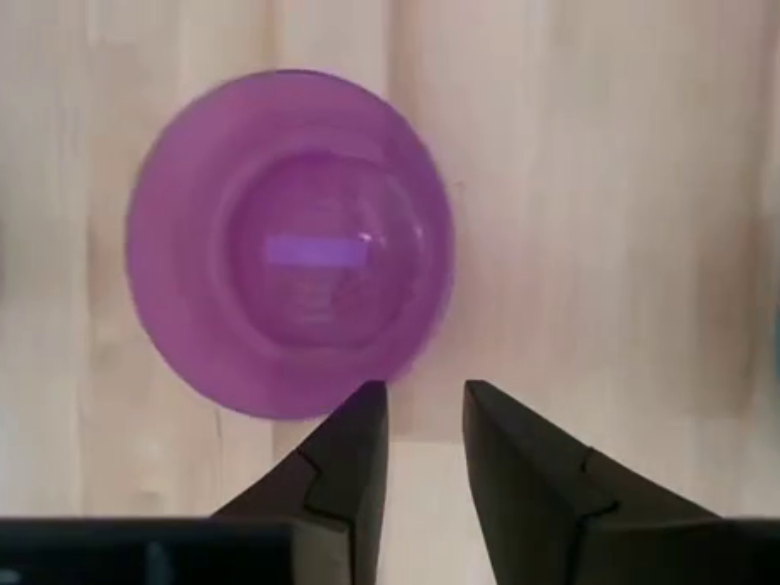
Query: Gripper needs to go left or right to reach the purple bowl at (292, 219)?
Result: Left
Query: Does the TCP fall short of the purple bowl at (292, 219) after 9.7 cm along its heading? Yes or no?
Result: Yes
